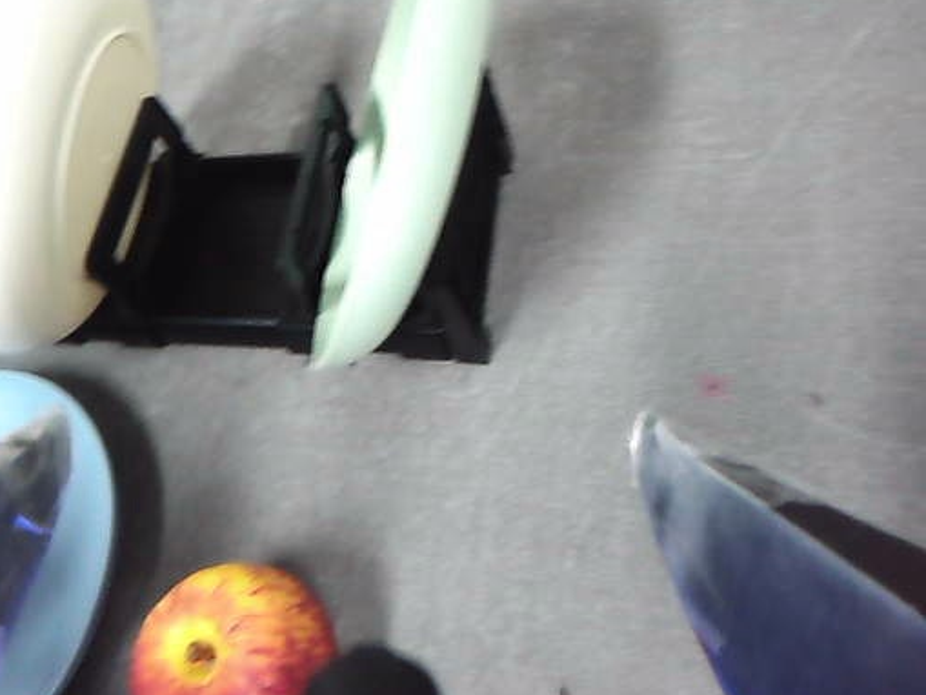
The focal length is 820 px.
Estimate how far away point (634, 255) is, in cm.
37.3
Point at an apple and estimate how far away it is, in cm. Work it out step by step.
Pixel: (237, 639)
Endpoints: (137, 639), (333, 639)
Size in the image = 333 - 137 = 196 px
Physical size ≈ 7.2 cm
Distance = focal length * physical size / size in the image = 820 * 7.2 / 196 = 30.1 cm
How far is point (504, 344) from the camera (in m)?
0.373
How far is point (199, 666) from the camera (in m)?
0.290
